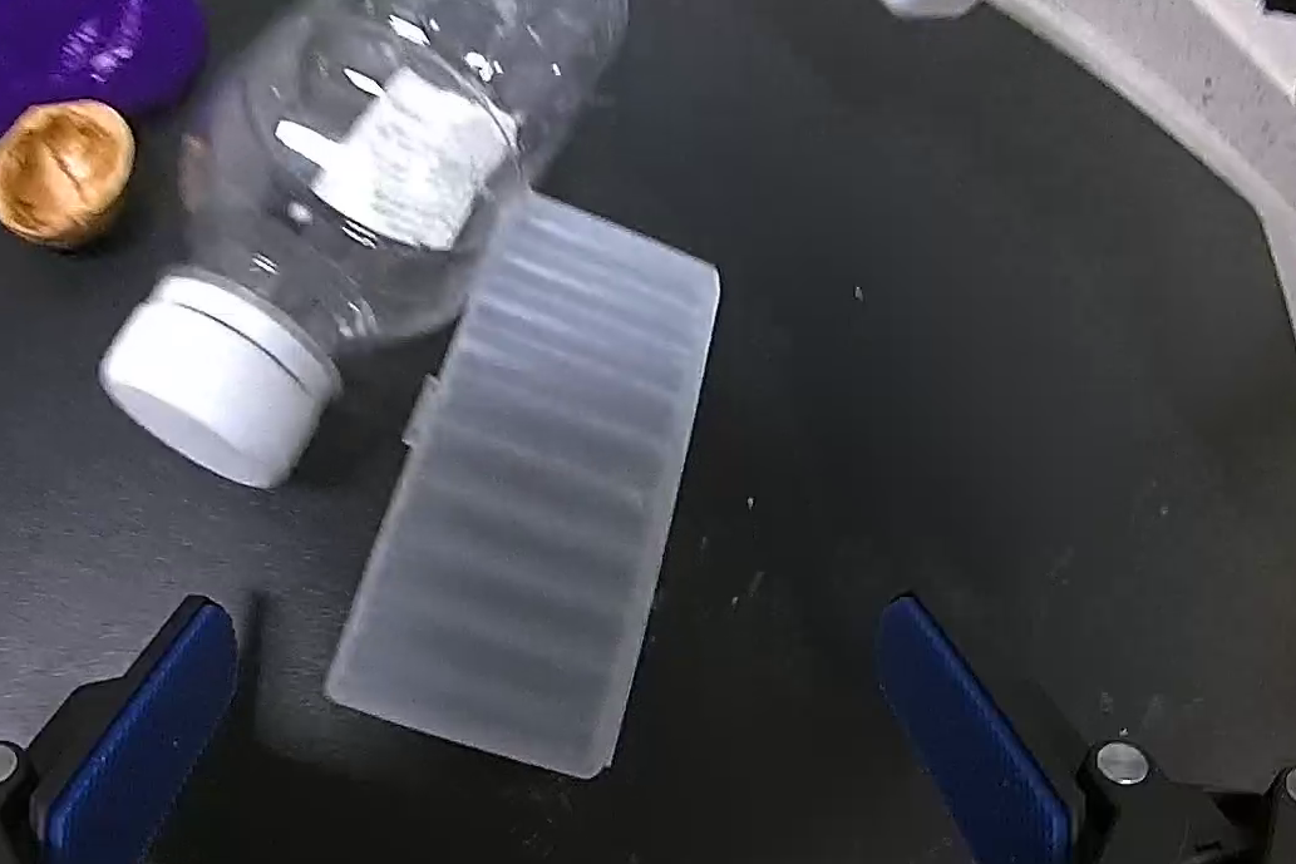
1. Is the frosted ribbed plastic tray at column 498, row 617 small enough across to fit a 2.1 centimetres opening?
No.
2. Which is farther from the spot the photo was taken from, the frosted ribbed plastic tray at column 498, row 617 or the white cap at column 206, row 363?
The frosted ribbed plastic tray.
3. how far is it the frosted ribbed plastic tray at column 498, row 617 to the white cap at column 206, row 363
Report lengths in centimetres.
6.7 centimetres.
